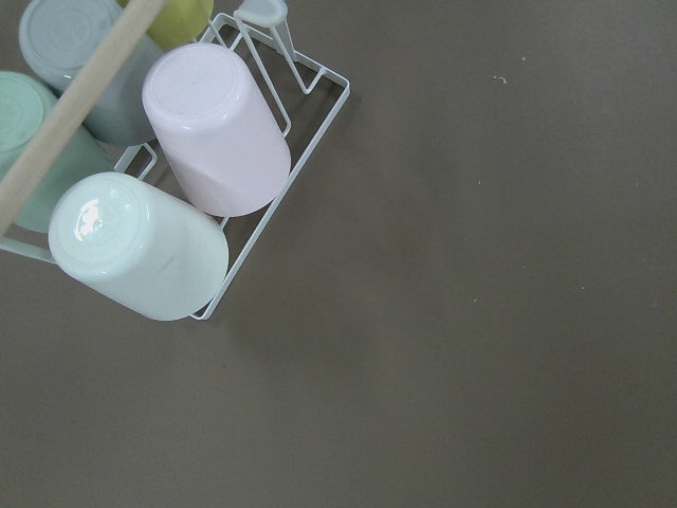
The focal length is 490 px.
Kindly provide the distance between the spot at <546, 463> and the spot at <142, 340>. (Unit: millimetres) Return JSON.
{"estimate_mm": 315}
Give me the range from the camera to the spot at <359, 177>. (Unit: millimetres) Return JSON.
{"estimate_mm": 393}
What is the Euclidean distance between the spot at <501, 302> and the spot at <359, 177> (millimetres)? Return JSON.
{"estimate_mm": 147}
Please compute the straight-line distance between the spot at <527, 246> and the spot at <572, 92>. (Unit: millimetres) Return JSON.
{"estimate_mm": 133}
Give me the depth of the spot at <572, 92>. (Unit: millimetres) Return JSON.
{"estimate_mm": 397}
